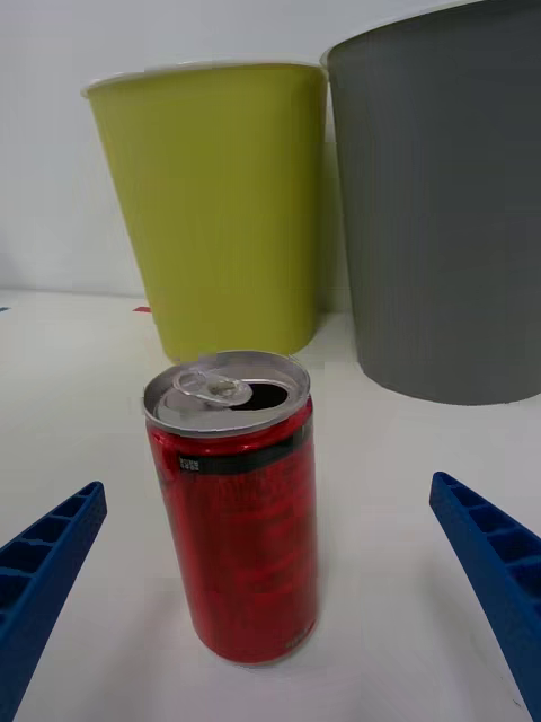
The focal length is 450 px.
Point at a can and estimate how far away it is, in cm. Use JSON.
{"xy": [233, 504], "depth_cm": 12.7}
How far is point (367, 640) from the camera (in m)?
0.167
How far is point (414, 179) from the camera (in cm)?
25.7
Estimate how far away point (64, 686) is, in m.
0.160
